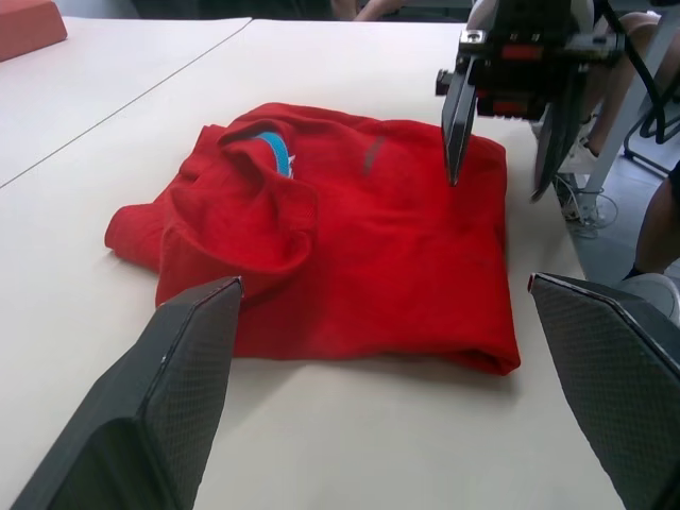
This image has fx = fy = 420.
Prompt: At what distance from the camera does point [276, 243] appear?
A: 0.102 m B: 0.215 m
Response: B

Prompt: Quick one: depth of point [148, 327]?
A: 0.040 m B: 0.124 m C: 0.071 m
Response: C

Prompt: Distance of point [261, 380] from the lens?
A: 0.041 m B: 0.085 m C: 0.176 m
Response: C

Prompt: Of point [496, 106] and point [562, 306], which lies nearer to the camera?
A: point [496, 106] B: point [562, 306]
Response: B

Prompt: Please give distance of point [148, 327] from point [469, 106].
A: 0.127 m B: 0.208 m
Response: B

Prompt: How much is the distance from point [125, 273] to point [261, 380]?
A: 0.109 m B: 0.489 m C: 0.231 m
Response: A

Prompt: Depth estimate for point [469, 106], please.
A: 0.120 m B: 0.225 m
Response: B

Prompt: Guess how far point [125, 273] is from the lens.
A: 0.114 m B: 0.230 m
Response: B

